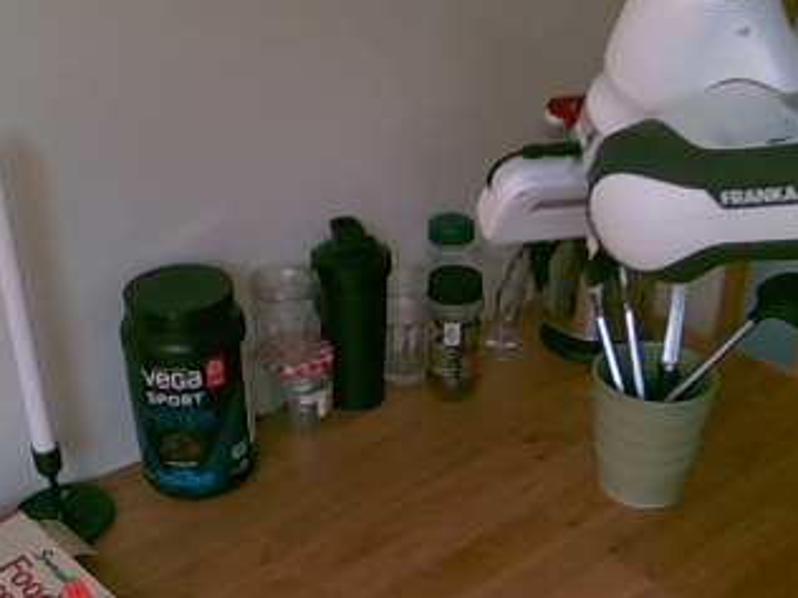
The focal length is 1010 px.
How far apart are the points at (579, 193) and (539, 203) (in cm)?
3.1
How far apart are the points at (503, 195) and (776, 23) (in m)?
0.222
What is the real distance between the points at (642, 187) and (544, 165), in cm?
18.0
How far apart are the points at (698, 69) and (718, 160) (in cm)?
11.7
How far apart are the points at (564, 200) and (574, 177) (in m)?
0.027
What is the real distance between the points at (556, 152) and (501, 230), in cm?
7.9
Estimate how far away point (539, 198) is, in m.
0.762
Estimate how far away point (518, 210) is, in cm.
77.1
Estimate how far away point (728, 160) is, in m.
0.536
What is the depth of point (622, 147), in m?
0.591
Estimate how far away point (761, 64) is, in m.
0.607
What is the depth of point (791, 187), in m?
0.509
